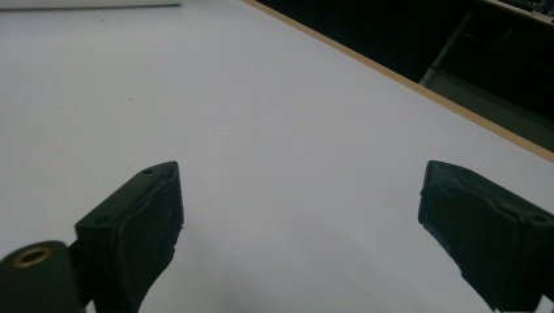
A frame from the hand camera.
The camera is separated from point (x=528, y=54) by 137.7 centimeters.
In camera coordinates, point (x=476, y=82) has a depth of 158.4 centimeters.
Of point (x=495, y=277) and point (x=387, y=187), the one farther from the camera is point (x=387, y=187).
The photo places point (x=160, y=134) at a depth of 20.5 centimeters.
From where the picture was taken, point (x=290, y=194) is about 19.3 centimeters away.
